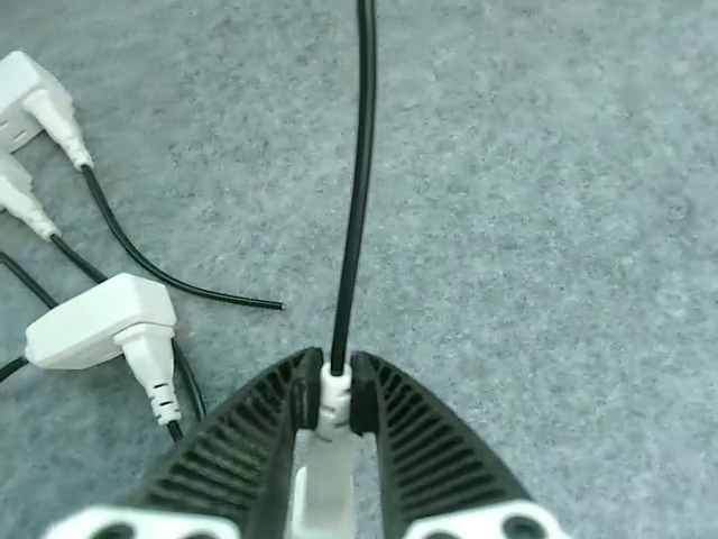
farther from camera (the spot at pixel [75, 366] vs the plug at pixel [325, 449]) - The spot at pixel [75, 366].
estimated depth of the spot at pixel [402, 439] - 97 millimeters.
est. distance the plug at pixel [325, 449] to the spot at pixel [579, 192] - 159 millimeters.
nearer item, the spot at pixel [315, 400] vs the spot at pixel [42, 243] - The spot at pixel [315, 400].
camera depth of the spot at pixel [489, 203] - 222 millimeters.
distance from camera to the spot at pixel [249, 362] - 210 millimeters.
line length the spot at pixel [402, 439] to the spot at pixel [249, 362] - 126 millimeters.
